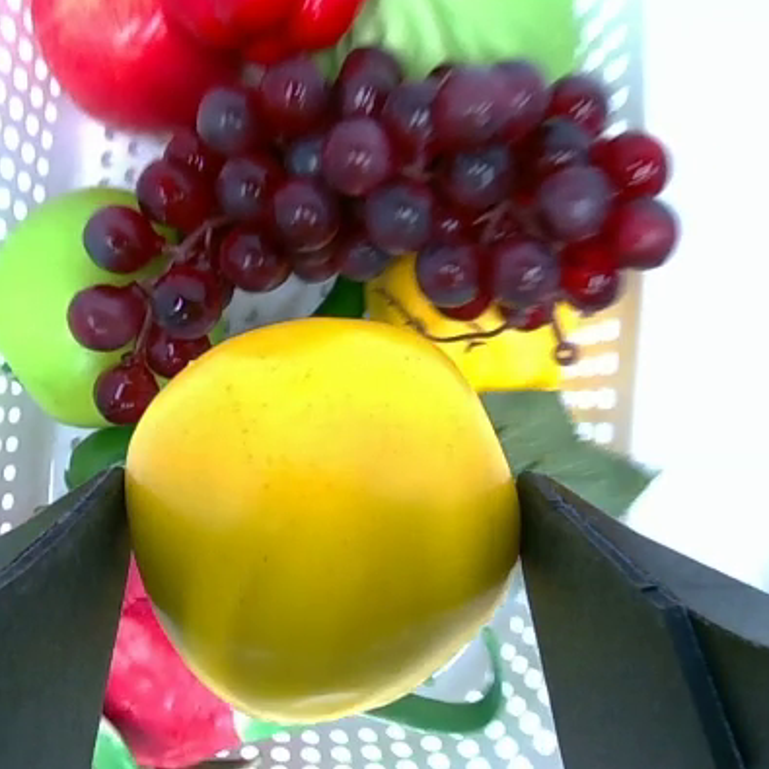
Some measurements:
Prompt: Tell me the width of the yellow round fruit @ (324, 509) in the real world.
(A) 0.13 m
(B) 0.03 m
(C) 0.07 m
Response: (C) 0.07 m

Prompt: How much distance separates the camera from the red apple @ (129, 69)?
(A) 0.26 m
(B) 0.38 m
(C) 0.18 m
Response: (A) 0.26 m

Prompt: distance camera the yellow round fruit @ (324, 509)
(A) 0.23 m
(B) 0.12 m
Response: (B) 0.12 m

